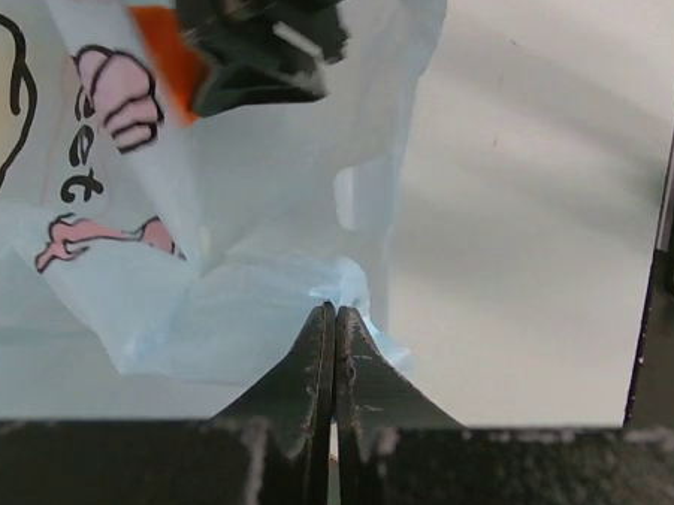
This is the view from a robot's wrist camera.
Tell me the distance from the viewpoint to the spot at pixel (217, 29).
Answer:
In camera coordinates, the spot at pixel (217, 29) has a depth of 22.6 cm.
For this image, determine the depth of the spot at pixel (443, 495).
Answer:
The distance from the camera to the spot at pixel (443, 495) is 3.2 cm.
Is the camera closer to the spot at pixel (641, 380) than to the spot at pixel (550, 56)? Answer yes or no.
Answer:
Yes
